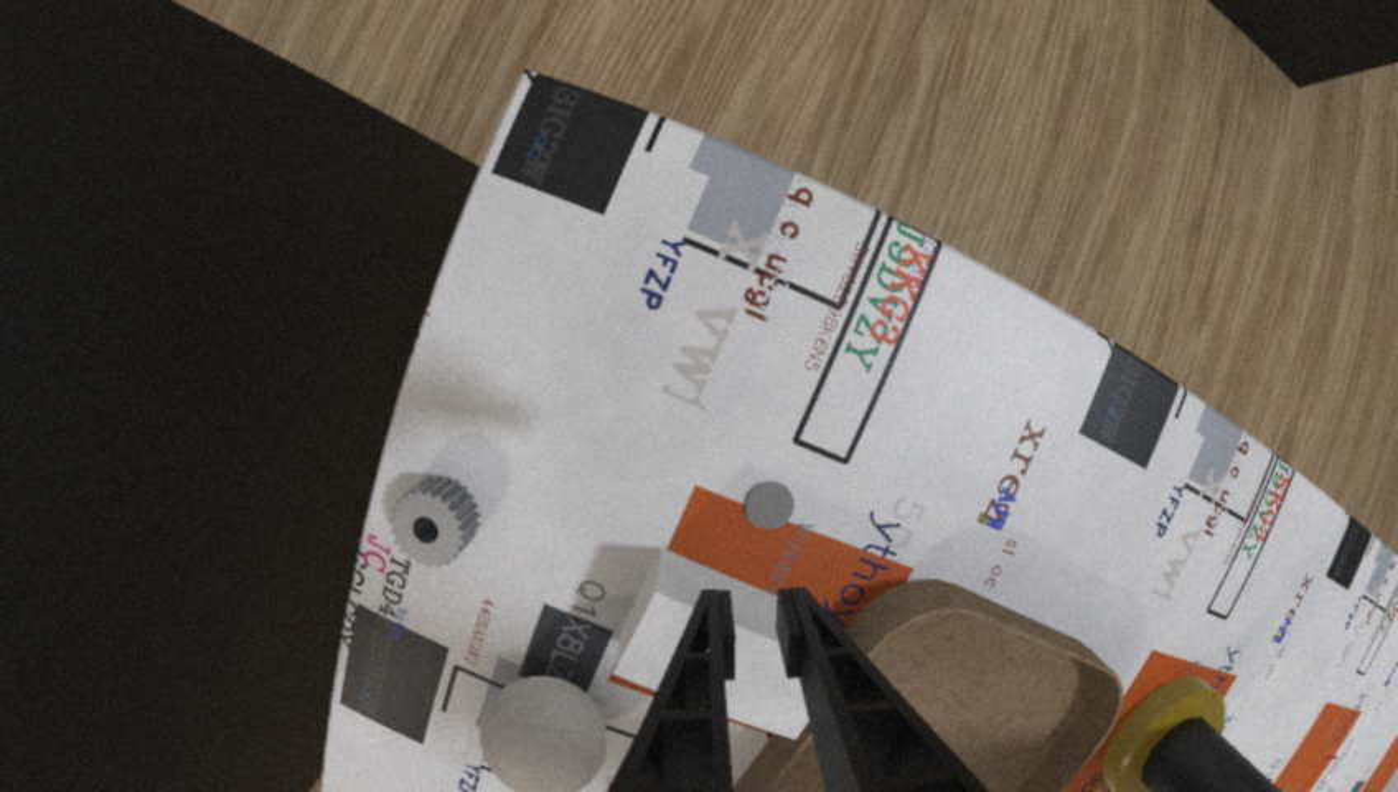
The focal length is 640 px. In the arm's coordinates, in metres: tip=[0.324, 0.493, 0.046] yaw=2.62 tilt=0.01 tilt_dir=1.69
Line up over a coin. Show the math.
Coin: at (769, 505)
Going straight down, the gripper lands at: (721, 440)
Error right in the picture ≈ 0.019 m
Error up in the picture ≈ -0.027 m
Picture right, in the arm's axes = (cos(yaw), sin(yaw)) = (cos(2.62), sin(2.62)) = (-0.867, 0.498)
Picture up, in the arm's axes = (-sin(yaw), cos(yaw)) = (-0.498, -0.867)
Move = error right × picture right + error up × picture up = 0.019 × (-0.867, 0.498) + (-0.027) × (-0.498, -0.867) = (-0.003, 0.033) m
Goal = tip + move = (0.324, 0.493) + (-0.003, 0.033) = (0.321, 0.526) m
Distance to move = √((-0.003)² + 0.033²) = 0.033 m
Already lined up (within 0.02 m)? 0.033 ≥ 0.02, so no
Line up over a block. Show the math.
Block: at (755, 642)
Going straight down, the gripper lands at: (721, 440)
Error right in the picture ≈ 0.012 m
Error up in the picture ≈ -0.068 m
Picture right, in the arm's axes = (cos(yaw), sin(yaw)) = (cos(2.62), sin(2.62)) = (-0.867, 0.498)
Picture up, in the arm's axes = (-sin(yaw), cos(yaw)) = (-0.498, -0.867)
Move = error right × picture right + error up × picture up = 0.012 × (-0.867, 0.498) + (-0.068) × (-0.498, -0.867) = (0.023, 0.065) m
Goal = tip + move = (0.324, 0.493) + (0.023, 0.065) = (0.347, 0.558) m
Distance to move = √(0.023² + 0.065²) = 0.069 m
Already lined up (within 0.02 m)? 0.069 ≥ 0.02, so no
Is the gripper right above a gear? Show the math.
Gear: at (444, 510)
Going straight down, the gripper lands at: (721, 440)
Error right in the picture ≈ -0.110 m
Error up in the picture ≈ -0.023 m
Picture right, in the arm's axes = (cos(yaw), sin(yaw)) = (cos(2.62), sin(2.62)) = (-0.867, 0.498)
Picture up, in the arm's axes = (-sin(yaw), cos(yaw)) = (-0.498, -0.867)
Move = error right × picture right + error up × picture up = -0.110 × (-0.867, 0.498) + (-0.023) × (-0.498, -0.867) = (0.107, -0.035) m
Goal = tip + move = (0.324, 0.493) + (0.107, -0.035) = (0.431, 0.458) m
Distance to move = √(0.107² + (-0.035)²) = 0.113 m
Lined up (within 0.02 m)? 0.113 ≥ 0.02, so no
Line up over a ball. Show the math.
Ball: at (543, 736)
Going straight down, the gripper lands at: (721, 440)
Error right in the picture ≈ -0.072 m
Error up in the picture ≈ -0.111 m
Picture right, in the arm's axes = (cos(yaw), sin(yaw)) = (cos(2.62), sin(2.62)) = (-0.867, 0.498)
Picture up, in the arm's axes = (-sin(yaw), cos(yaw)) = (-0.498, -0.867)
Move = error right × picture right + error up × picture up = -0.072 × (-0.867, 0.498) + (-0.111) × (-0.498, -0.867) = (0.118, 0.060) m
Goal = tip + move = (0.324, 0.493) + (0.118, 0.060) = (0.442, 0.553) m
Distance to move = √(0.118² + 0.060²) = 0.132 m
Already lined up (within 0.02 m)? 0.132 ≥ 0.02, so no
